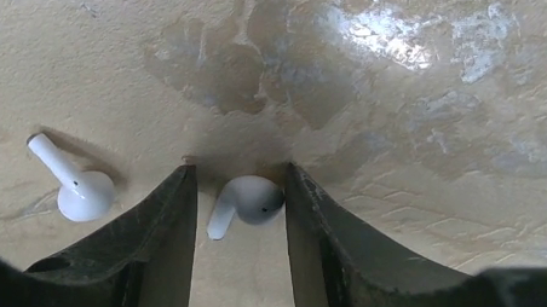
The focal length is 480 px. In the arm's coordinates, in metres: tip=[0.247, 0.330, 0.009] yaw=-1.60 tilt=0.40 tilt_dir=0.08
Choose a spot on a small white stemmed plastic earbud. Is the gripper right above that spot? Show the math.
Small white stemmed plastic earbud: pixel (254, 197)
Going straight down, the gripper lands at: (240, 175)
Gap right in the image ≈ 0.005 m
Gap up in the image ≈ -0.008 m
Image right, in the arm's axes = (cos(yaw), sin(yaw)) = (cos(-1.60), sin(-1.60)) = (-0.029, -1.000)
Image up, in the arm's axes = (-sin(yaw), cos(yaw)) = (1.000, -0.029)
Move = gap right * image right + gap up * image up = 0.005 * (-0.029, -1.000) + (-0.008) * (1.000, -0.029) = (-0.008, -0.005) m
New position = tip + move = (0.247, 0.330) + (-0.008, -0.005) = (0.239, 0.325) m
Distance to move = sqrt((-0.008)^2 + (-0.005)^2) = 0.009 m
Lined up (within 0.02 m)? 0.009 < 0.02, so yes
